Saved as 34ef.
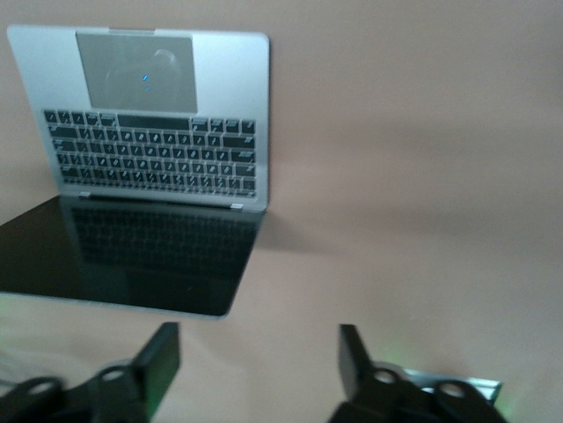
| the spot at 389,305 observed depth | 20.4 inches. |
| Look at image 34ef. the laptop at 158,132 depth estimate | 16.7 inches. |
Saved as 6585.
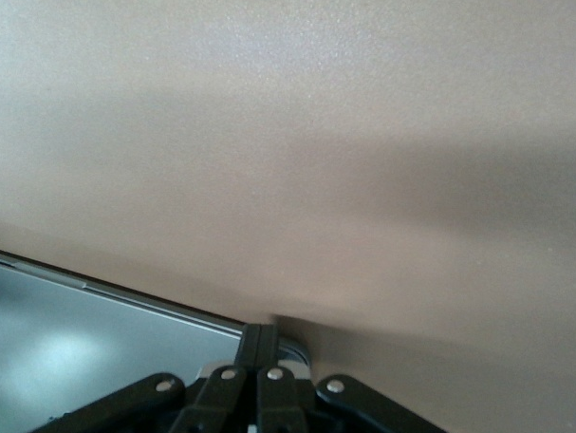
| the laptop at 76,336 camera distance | 8.2 inches. |
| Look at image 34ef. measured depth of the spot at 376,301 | 20.4 inches. |
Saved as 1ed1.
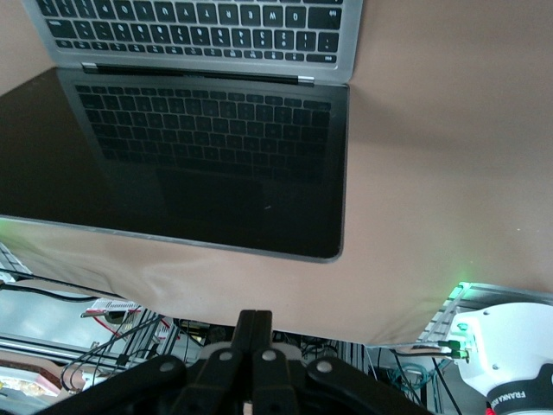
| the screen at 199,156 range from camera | 8.9 inches. |
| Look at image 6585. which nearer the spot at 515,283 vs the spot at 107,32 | The spot at 515,283. |
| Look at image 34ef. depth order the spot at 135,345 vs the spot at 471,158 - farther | The spot at 135,345. |
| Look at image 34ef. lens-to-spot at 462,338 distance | 21.0 inches. |
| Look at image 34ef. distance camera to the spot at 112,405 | 3.6 inches. |
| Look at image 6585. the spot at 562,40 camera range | 4.3 inches. |
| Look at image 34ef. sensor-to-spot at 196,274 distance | 12.9 inches. |
